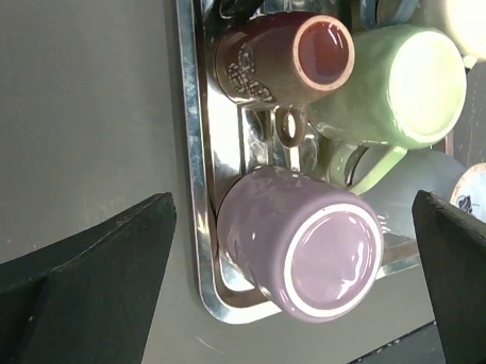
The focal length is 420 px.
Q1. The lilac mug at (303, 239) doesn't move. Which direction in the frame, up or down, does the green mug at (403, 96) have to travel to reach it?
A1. down

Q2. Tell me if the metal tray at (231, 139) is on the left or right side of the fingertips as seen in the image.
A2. left

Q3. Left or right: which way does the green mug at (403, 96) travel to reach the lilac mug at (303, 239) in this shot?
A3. left

